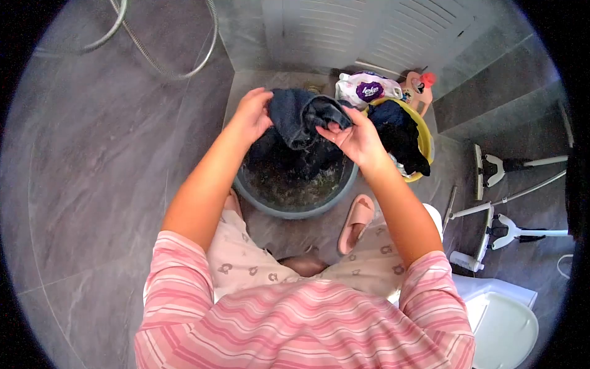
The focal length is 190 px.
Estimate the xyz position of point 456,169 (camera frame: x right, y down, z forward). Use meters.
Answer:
(0.934, -0.099, 0.807)

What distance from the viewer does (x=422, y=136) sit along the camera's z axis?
0.722 meters

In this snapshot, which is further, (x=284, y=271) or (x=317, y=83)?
(x=317, y=83)

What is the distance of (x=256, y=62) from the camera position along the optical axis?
2.632 feet

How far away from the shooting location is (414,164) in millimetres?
701

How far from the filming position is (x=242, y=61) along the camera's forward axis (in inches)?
31.69

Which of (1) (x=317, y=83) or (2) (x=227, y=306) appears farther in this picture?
(1) (x=317, y=83)

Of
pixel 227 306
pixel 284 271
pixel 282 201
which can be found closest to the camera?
pixel 227 306

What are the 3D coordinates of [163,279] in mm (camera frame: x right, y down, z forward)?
(-172, 123, 183)

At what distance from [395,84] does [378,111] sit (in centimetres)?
14.1

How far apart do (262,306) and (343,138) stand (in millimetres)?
338

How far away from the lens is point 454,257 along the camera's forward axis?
2.562 ft

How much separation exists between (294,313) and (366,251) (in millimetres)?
250

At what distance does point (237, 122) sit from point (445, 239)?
3.917 ft

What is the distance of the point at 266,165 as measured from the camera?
0.699 metres

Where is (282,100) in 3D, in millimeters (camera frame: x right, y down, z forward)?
(-25, -171, 362)

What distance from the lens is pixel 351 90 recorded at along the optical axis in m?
0.732

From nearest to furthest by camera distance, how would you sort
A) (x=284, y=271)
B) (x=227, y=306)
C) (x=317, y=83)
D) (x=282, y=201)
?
(x=227, y=306) → (x=284, y=271) → (x=282, y=201) → (x=317, y=83)

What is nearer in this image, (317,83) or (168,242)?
(168,242)

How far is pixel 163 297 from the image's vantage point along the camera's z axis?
0.160 meters

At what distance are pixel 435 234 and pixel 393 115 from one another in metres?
0.597

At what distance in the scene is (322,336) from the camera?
8.89 inches

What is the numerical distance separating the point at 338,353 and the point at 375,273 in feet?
0.764
